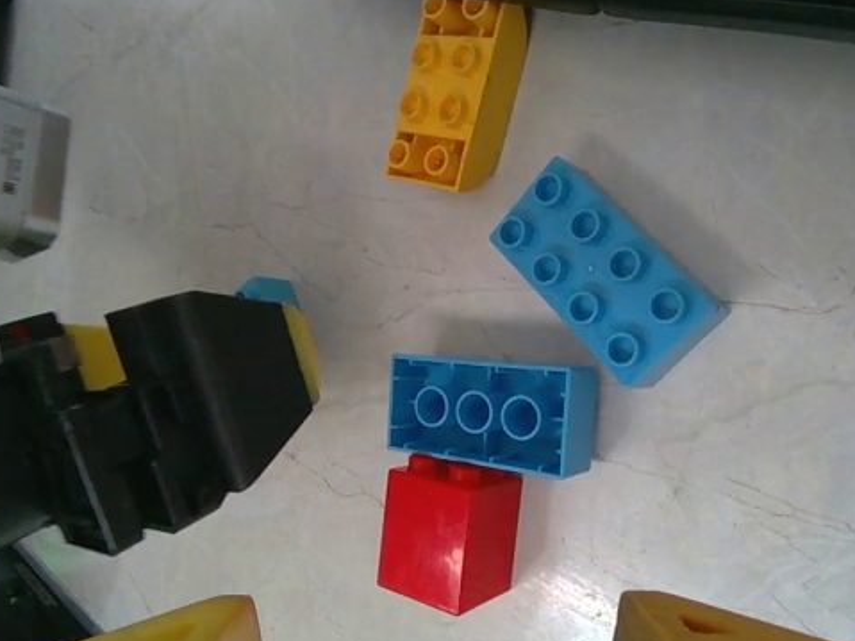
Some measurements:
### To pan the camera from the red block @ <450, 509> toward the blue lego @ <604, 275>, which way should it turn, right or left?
right

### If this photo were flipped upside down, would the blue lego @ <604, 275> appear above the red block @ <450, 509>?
no

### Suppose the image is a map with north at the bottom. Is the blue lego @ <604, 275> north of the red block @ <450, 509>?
no

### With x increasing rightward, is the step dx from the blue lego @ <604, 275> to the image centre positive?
no

